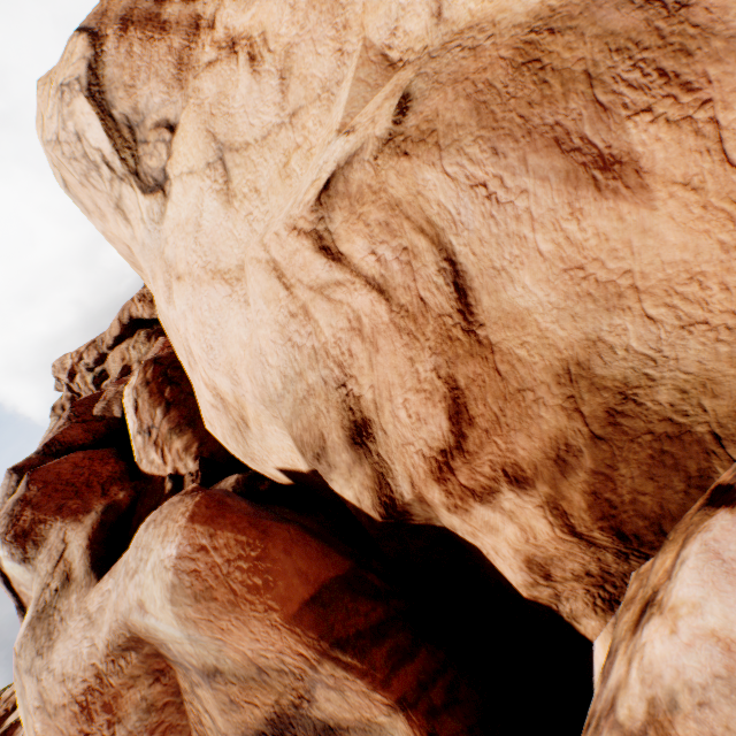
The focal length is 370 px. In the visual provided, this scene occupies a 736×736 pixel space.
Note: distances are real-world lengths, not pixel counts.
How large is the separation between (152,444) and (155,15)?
8358 millimetres

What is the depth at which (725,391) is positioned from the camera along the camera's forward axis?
98.7 inches

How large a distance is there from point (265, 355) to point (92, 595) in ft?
15.1

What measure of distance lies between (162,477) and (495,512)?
780 centimetres

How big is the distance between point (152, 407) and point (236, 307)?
15.9 ft

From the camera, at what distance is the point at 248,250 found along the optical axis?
4.27 metres

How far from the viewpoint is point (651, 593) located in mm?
2369

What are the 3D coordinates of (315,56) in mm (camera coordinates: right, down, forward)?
(-625, -3718, 4398)

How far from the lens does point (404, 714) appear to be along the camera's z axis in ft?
10.6

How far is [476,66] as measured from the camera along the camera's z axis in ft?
9.85

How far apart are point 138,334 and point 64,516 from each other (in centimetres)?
2701

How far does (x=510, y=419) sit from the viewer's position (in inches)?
117

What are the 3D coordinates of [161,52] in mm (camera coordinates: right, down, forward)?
(-3471, -5308, 6188)

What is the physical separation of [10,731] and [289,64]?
74.0 m

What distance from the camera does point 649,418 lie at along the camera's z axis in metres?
2.72

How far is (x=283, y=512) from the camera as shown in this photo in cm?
472

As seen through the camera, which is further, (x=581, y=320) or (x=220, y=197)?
(x=220, y=197)

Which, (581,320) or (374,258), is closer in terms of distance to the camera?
(581,320)

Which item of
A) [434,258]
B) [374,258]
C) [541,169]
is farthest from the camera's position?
[374,258]

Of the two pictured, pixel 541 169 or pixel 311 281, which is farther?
pixel 311 281

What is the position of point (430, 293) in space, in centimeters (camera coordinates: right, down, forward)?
(54, -64, 315)

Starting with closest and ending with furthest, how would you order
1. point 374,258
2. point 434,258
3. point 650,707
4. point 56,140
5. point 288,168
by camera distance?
1. point 650,707
2. point 434,258
3. point 374,258
4. point 288,168
5. point 56,140

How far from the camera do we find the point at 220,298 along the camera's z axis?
5.45m
